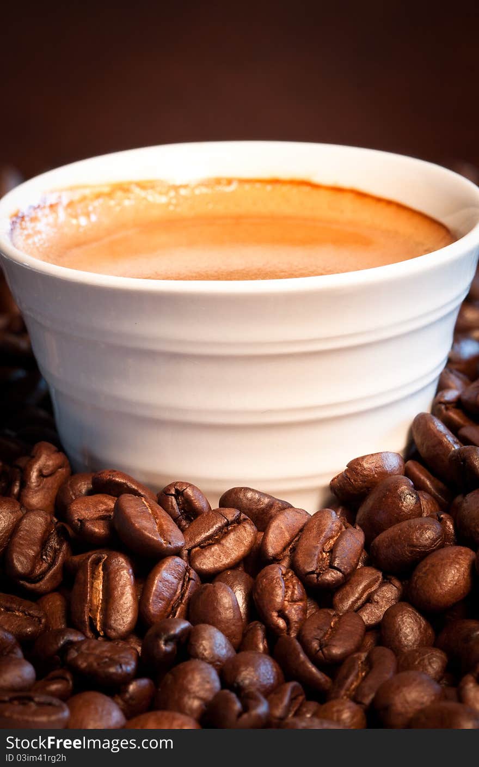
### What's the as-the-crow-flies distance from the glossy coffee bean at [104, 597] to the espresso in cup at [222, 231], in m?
0.073

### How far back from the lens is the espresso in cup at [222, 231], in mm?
211

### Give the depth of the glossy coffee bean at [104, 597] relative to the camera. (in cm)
15.9

